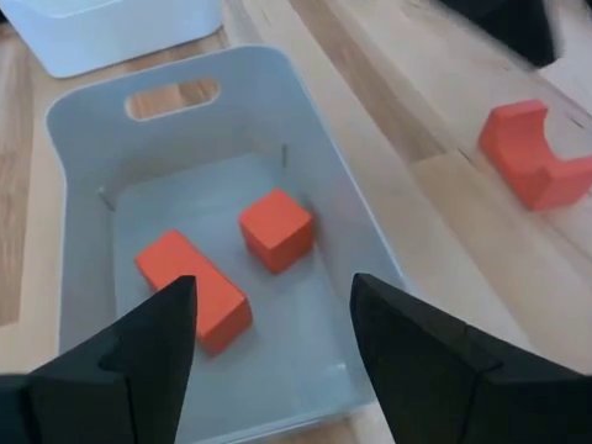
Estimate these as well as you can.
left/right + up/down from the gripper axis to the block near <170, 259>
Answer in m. Move 0.045 m left and 0.035 m down.
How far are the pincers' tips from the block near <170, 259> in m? It measures 0.110 m.
